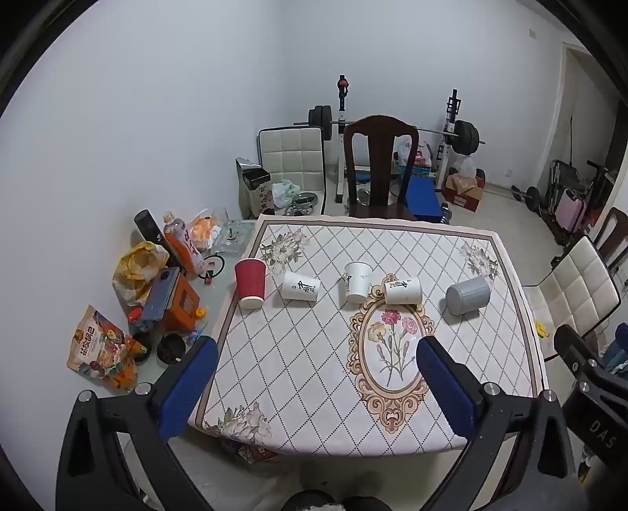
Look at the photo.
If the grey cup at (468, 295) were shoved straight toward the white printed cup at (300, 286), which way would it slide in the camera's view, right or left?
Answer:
left
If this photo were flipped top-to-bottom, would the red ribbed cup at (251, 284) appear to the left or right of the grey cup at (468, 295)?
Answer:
left
